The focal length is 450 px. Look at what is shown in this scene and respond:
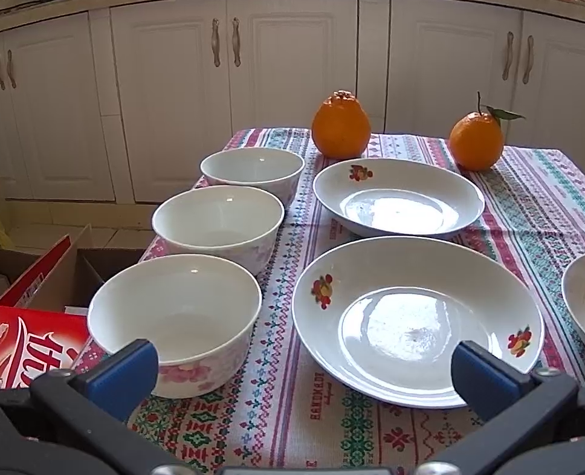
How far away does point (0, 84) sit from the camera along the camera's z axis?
1.317 metres

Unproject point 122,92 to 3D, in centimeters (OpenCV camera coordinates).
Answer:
(-53.7, -45.5, 130.2)

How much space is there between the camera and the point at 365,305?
341 millimetres

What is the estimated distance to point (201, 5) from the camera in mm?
1137

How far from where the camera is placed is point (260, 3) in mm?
1119

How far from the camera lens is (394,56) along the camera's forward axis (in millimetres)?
1151

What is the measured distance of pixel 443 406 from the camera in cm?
22.5

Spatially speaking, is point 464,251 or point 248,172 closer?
point 464,251

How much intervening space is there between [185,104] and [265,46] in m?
0.305

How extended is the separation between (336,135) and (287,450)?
1.427 ft

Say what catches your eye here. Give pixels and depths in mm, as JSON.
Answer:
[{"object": "largest plate", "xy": [417, 318], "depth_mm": 327}, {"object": "patterned tablecloth", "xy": [541, 218], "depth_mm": 477}]

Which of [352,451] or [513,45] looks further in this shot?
[513,45]

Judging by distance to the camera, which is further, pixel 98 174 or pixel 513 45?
pixel 98 174

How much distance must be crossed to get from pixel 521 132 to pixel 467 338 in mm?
1116

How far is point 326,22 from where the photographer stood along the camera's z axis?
1126 mm

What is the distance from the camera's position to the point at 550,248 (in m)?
0.417

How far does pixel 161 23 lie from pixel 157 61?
0.119 meters

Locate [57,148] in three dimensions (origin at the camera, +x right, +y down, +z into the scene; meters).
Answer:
(-0.842, -0.315, 1.434)
